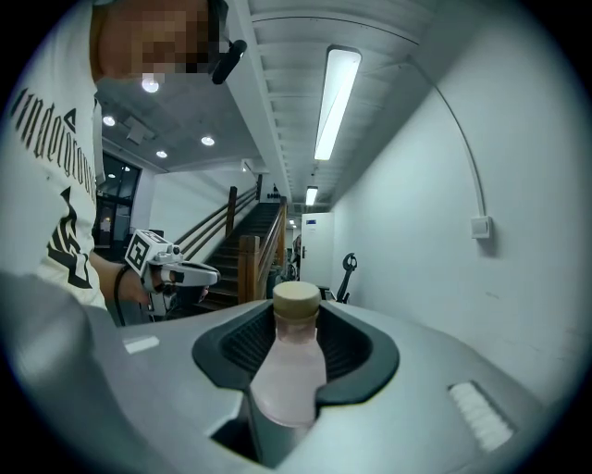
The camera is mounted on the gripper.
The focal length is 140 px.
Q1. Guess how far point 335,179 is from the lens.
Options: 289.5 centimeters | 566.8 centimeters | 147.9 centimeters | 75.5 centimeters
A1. 289.5 centimeters

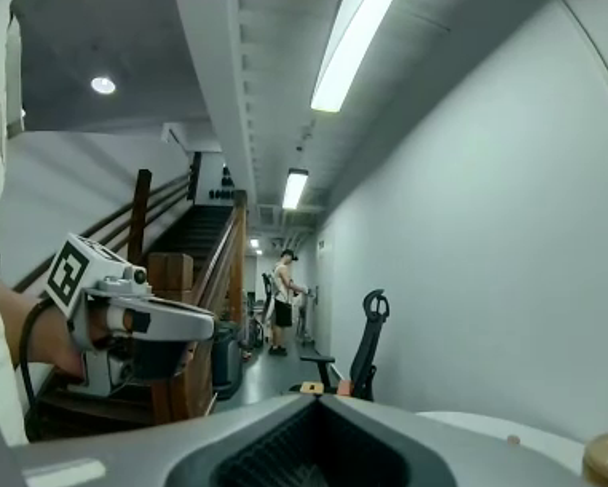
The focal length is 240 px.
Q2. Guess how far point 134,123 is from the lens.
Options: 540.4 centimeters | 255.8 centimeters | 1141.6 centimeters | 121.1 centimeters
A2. 540.4 centimeters

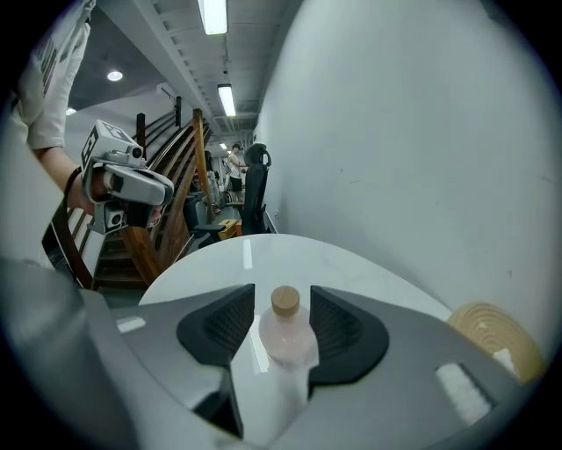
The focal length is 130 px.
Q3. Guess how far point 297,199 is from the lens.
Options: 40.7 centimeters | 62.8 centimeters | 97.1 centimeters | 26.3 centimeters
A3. 97.1 centimeters

